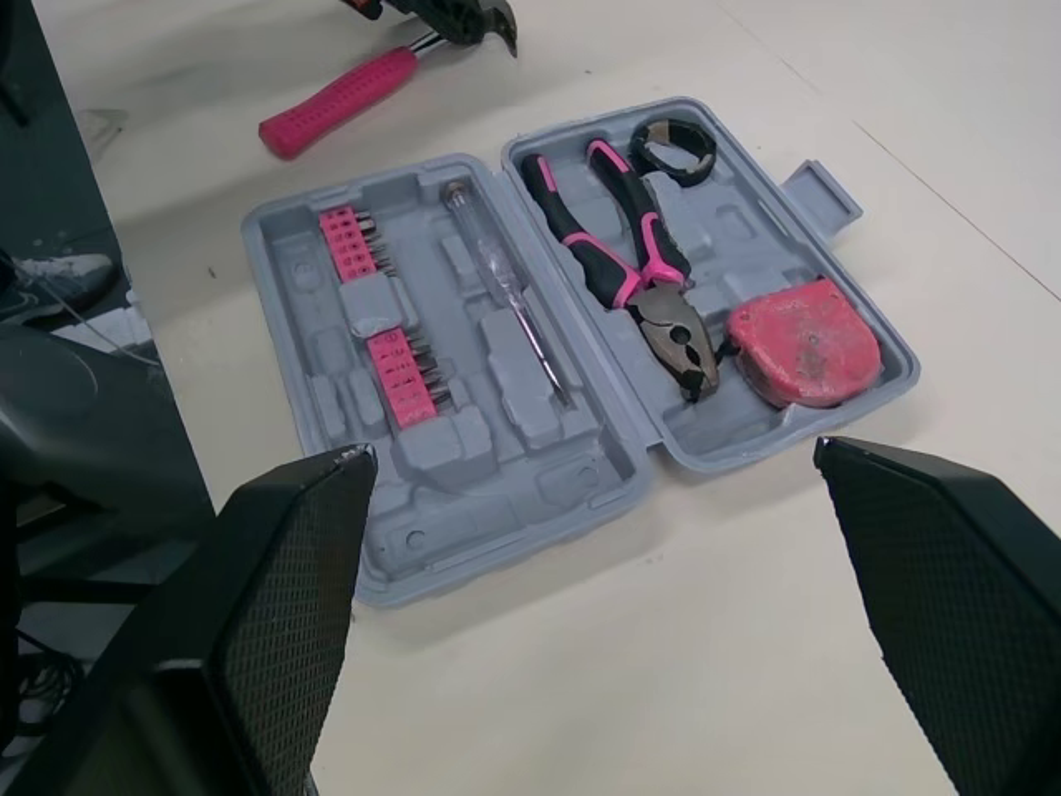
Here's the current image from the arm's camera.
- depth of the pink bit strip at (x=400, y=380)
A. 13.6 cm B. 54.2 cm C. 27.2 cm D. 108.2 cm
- C
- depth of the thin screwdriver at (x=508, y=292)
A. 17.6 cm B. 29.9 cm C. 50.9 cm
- B
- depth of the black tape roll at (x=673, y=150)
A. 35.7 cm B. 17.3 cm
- A
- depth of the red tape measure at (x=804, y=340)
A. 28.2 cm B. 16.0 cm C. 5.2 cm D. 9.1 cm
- A
